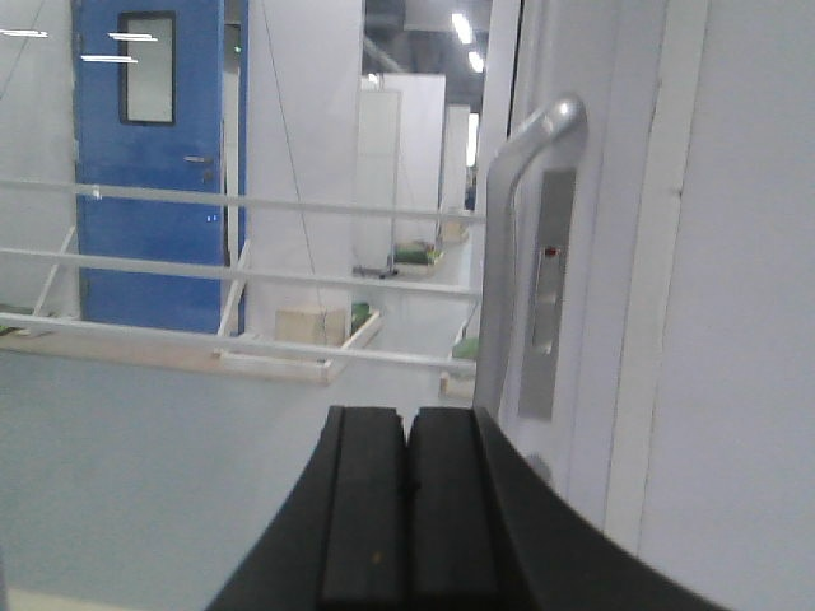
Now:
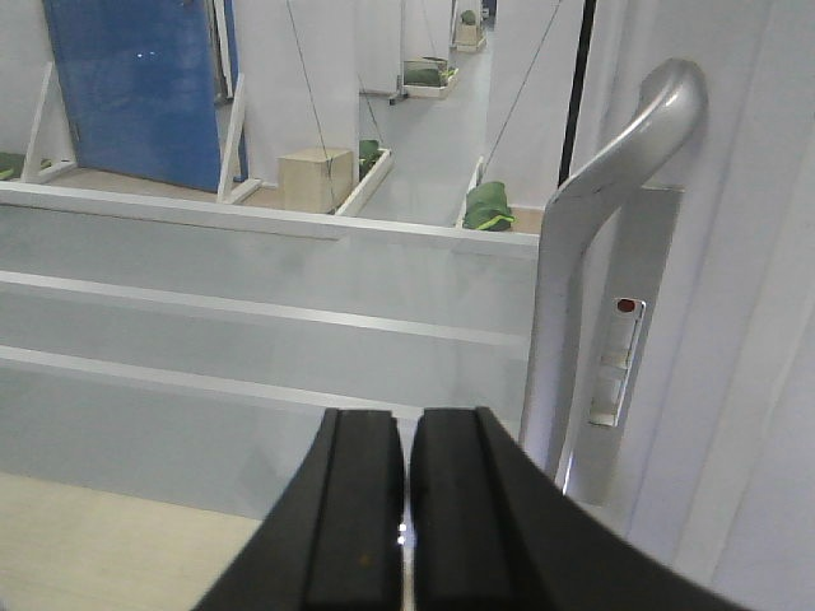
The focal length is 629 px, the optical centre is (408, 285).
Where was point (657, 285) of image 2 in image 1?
[568, 236]
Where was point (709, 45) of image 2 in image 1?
[580, 82]
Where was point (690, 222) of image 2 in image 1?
[584, 192]
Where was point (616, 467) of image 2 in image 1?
[556, 388]
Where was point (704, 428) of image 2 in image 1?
[616, 350]
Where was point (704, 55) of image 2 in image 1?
[578, 88]
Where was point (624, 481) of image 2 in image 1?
[563, 401]
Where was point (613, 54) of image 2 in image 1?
[527, 93]
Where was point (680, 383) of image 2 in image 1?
[593, 313]
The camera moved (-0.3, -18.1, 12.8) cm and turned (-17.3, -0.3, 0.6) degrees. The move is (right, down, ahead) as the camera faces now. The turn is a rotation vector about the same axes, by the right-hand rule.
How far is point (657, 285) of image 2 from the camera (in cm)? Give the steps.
In image 1: (568, 236)
Lens distortion: small
Corrected for the turn = (568, 236) rotated by (17.3, 0.3, -0.6) degrees = (582, 32)
Disparity in y = 32 - 285 = -253 px
Pixels from centre = 32 - 285 = -253 px
Depth = (focal length · move down - pixels from centre · move ahead) / disparity = (629 · (-18.1) - (-253) · 12.8) / (-253) = (-11384.9 - (-3238.4)) / (-253) = -8146.5 / (-253) = 32.2 cm
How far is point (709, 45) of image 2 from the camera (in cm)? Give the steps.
In image 1: (580, 82)
Lens distortion: small
Corrected for the turn = (580, 82) rotated by (17.3, 0.3, -0.6) degrees = (609, -161)
Disparity in y = -161 - 45 = -206 px
Pixels from centre = -161 - 285 = -446 px
Depth = (focal length · move down - pixels from centre · move ahead) / disparity = (629 · (-18.1) - (-446) · 12.8) / (-206) = (-11384.9 - (-5708.8)) / (-206) = -5676.1 / (-206) = 27.6 cm
